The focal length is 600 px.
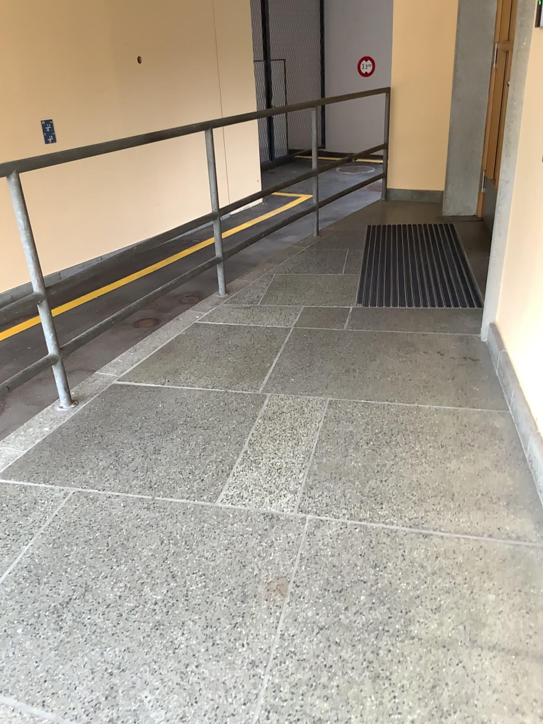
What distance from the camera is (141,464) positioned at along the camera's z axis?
2.03 meters

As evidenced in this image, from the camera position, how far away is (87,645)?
1389 mm

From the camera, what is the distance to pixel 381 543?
163 cm

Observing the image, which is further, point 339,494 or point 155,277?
point 155,277

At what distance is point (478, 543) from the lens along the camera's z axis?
161 cm

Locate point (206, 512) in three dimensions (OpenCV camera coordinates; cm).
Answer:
(-19, 47, 179)

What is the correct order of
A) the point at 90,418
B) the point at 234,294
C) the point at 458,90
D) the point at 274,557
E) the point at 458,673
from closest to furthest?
the point at 458,673, the point at 274,557, the point at 90,418, the point at 234,294, the point at 458,90

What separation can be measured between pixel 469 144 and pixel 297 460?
346cm

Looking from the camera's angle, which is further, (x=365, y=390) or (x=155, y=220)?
(x=155, y=220)

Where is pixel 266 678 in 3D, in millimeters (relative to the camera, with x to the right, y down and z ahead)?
(-10, 701, 1296)

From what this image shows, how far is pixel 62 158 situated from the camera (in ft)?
7.21

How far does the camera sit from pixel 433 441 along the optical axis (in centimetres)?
206

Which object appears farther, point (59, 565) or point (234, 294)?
point (234, 294)

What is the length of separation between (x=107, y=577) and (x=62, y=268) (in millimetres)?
1232

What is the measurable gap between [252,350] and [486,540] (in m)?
1.45

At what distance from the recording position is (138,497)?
187cm

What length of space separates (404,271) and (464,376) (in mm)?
1381

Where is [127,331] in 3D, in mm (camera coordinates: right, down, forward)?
(-637, -103, 2672)

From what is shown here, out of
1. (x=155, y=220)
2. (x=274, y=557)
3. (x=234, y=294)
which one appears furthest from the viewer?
(x=234, y=294)

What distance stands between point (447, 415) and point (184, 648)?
1.26 metres

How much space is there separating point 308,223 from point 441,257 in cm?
110

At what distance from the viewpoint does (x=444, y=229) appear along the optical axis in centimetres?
455

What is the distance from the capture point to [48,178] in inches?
85.7
